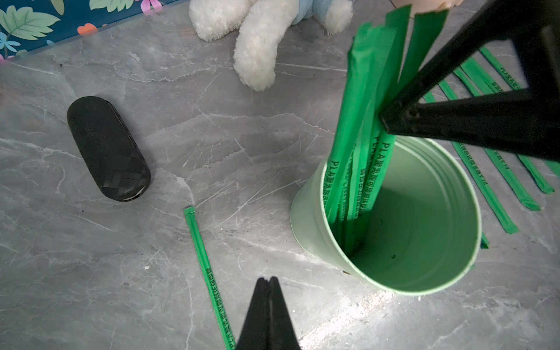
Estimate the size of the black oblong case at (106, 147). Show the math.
Real size ≈ 16.7 cm
Endpoints: (80, 97), (134, 198)
Size in pixels = √((134 - 80)² + (198 - 97)²) = 115 px
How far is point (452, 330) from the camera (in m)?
0.24
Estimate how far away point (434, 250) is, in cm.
14.2
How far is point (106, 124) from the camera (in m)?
0.27
